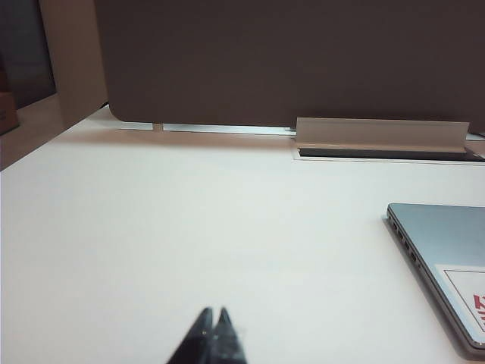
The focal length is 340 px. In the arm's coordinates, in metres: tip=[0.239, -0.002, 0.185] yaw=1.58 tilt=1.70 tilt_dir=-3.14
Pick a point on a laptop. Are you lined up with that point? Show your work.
Laptop: at (442, 262)
Going straight down, the gripper lands: below the picture
Gap right in the picture ≈ 0.209 m
Gap up in the picture ≈ 0.228 m
Picture right, in the arm's axes = (cos(yaw), sin(yaw)) = (cos(1.58), sin(1.58)) = (-0.009, 1.000)
Picture up, in the arm's axes = (-sin(yaw), cos(yaw)) = (-1.000, -0.009)
Move = gap right · picture right + gap up · picture up = 0.209 · (-0.009, 1.000) + 0.228 · (-1.000, -0.009) = (-0.230, 0.207) m
Goal = tip + move = (0.239, -0.002) + (-0.230, 0.207) = (0.009, 0.205) m
Length of the move = √((-0.230)² + 0.207²) = 0.309 m
Lined up (within 0.02 m)? 0.309 ≥ 0.02, so no
